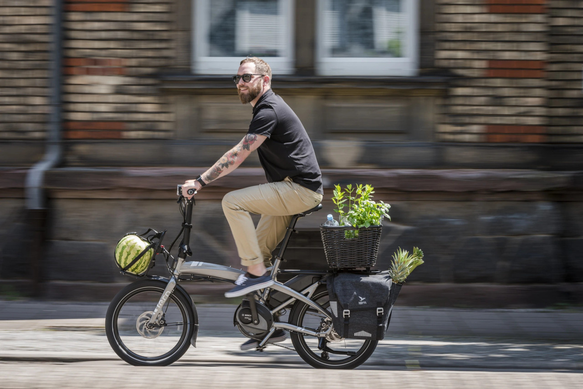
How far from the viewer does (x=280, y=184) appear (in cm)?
866

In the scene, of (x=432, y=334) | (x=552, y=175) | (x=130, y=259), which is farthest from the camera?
(x=552, y=175)

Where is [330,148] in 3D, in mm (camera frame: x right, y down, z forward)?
(419, -492, 13828)

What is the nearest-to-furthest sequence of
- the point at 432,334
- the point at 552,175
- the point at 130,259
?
the point at 130,259 → the point at 432,334 → the point at 552,175

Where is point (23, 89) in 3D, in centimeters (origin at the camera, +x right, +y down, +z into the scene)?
(-295, -115, 1417)

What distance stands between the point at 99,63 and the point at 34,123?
3.34 ft

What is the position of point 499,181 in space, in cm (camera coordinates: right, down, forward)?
(216, -13, 1338)

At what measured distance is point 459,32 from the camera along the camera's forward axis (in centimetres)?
1372

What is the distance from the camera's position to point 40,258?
13742mm

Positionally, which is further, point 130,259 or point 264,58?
point 264,58

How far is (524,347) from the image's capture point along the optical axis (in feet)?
34.7

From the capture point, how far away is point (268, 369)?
356 inches

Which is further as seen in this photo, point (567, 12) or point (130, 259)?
point (567, 12)

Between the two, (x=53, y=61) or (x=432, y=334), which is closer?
(x=432, y=334)

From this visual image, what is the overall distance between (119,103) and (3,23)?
5.12ft

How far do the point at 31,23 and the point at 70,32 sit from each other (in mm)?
466

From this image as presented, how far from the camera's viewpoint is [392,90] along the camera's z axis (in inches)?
544

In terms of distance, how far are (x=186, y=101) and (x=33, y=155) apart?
1802 mm

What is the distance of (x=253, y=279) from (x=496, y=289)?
524 cm

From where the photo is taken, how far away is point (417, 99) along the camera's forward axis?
45.5 feet

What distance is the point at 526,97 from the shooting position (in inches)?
538

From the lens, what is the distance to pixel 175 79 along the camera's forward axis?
13758 mm

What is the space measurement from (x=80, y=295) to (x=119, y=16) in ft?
9.85
